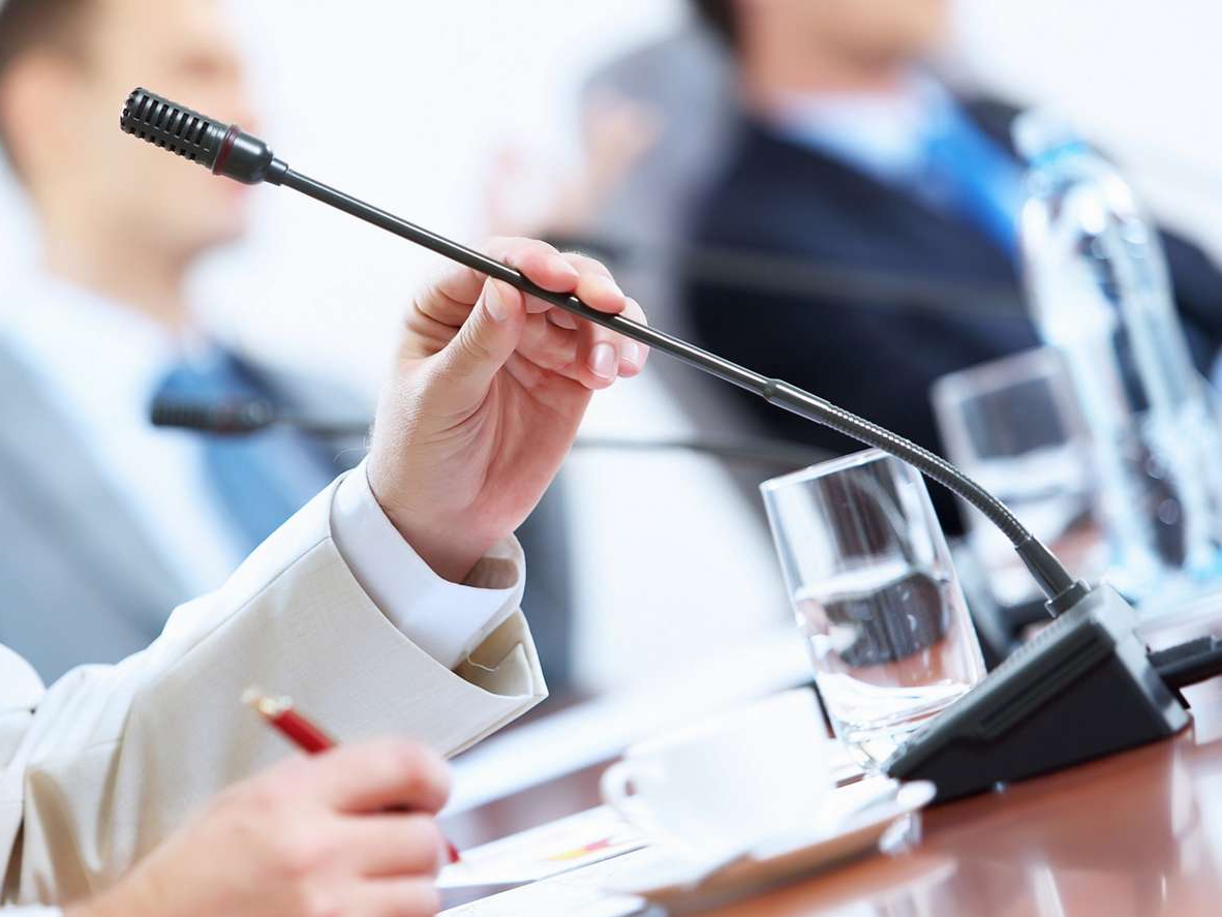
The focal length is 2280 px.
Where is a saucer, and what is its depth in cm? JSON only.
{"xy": [785, 853], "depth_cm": 81.3}
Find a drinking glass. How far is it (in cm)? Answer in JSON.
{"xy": [875, 599], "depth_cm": 96.2}
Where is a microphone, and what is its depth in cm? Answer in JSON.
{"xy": [1011, 701], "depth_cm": 87.9}
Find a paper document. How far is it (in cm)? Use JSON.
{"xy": [529, 916], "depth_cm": 87.1}
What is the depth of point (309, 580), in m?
1.070
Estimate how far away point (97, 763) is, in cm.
112.4
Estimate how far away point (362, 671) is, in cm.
107.0
